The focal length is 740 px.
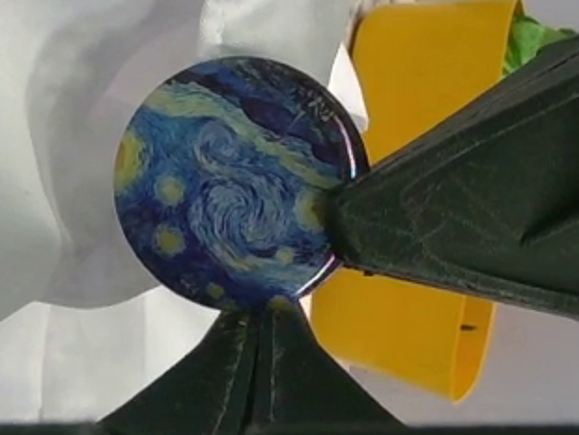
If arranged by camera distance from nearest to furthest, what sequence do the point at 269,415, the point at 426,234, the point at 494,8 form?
the point at 269,415 < the point at 426,234 < the point at 494,8

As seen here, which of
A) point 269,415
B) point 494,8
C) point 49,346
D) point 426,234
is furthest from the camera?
point 494,8

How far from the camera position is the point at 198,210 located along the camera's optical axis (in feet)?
0.41

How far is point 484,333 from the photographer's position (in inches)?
26.53

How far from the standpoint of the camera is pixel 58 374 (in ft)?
0.78

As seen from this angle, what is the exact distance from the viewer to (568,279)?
132 millimetres

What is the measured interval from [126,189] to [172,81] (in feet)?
0.07

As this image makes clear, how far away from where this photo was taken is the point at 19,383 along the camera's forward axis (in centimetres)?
21.9

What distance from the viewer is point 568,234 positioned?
131mm

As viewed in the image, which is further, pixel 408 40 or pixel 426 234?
pixel 408 40

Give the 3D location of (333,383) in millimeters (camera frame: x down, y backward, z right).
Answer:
(21, -92, 5)

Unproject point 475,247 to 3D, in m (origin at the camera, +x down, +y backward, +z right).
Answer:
(0.005, -0.127, 0.032)

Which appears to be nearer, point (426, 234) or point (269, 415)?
point (269, 415)

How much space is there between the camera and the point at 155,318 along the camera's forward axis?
1.120 ft

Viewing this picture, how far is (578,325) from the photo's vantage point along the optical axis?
0.66 m

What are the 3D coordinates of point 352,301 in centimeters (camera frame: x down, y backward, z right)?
(6.1, -53.5, 4.5)

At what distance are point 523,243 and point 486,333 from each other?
572mm

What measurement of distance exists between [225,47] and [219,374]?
0.06 m

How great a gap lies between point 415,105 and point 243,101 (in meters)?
0.42

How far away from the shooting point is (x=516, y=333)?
0.68 metres

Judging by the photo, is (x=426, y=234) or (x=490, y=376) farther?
(x=490, y=376)

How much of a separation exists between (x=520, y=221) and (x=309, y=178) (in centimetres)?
3.8
